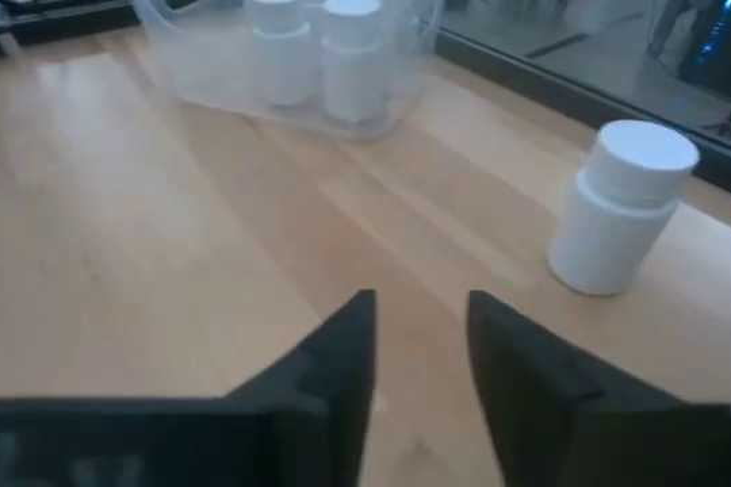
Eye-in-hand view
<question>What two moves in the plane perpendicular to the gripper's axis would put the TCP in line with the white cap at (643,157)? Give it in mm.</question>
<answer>right by 88, up by 28</answer>
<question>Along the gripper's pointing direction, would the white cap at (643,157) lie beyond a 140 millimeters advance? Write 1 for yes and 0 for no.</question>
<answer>0</answer>
